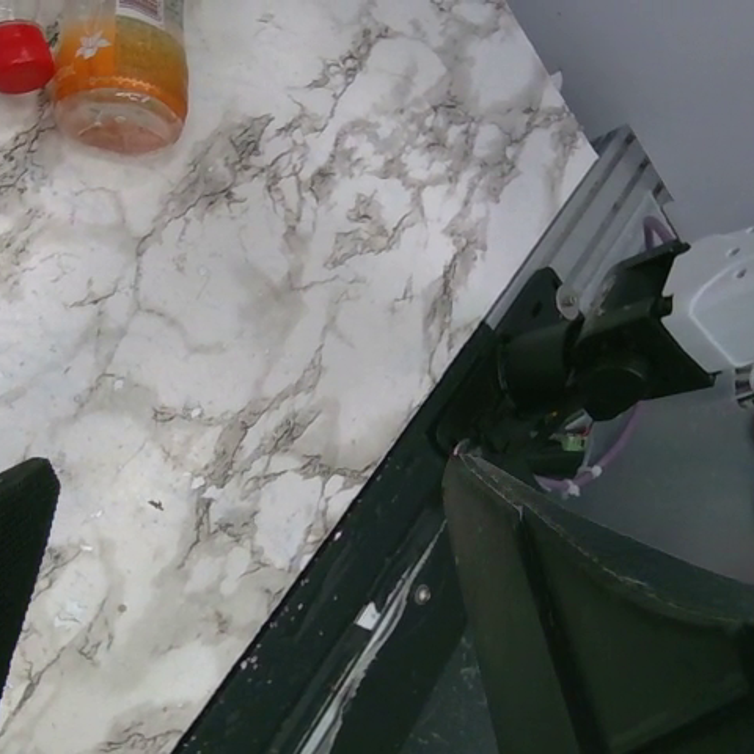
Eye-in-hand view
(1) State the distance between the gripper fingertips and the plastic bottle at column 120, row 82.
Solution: 230 mm in a straight line.
